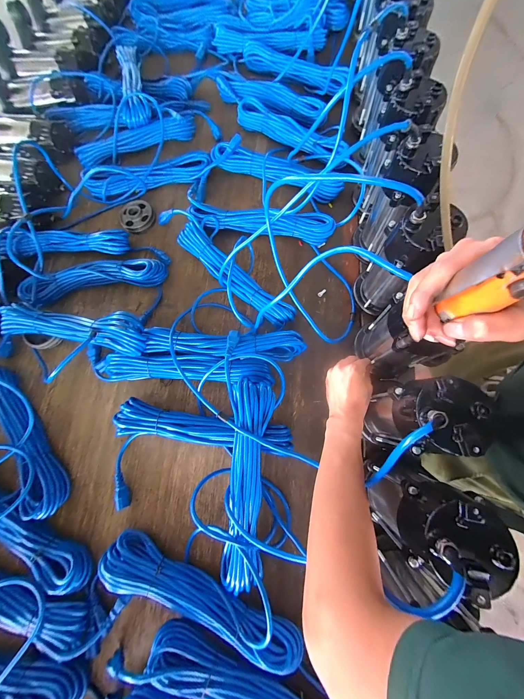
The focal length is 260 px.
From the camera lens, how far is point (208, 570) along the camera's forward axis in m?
0.467

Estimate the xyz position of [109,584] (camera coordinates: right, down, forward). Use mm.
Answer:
(-249, 384, 429)

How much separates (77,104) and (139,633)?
4.309 ft

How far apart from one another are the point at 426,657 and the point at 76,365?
2.324 feet

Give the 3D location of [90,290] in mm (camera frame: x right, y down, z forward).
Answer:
(-432, -149, 635)

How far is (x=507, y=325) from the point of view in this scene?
0.196 meters

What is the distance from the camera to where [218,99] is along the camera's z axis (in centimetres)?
77.3

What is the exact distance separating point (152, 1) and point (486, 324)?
59.55 inches

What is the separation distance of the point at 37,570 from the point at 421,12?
1.245 m

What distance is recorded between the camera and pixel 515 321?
0.196 m

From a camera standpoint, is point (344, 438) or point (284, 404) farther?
point (284, 404)

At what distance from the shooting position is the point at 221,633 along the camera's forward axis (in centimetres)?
40.8

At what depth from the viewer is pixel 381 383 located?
510 mm

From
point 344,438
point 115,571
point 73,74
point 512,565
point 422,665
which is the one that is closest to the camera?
point 422,665

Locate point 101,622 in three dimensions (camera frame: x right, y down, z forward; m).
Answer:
(-0.276, 0.470, 0.452)

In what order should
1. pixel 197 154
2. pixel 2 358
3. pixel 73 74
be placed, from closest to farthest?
1. pixel 2 358
2. pixel 197 154
3. pixel 73 74

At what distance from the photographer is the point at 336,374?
44.5 centimetres

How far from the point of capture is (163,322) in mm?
604

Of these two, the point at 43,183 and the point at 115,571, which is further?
the point at 43,183

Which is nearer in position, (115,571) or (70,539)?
(115,571)

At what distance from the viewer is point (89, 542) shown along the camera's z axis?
496 millimetres

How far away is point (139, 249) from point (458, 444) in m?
0.736

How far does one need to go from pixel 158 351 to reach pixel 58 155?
691 millimetres
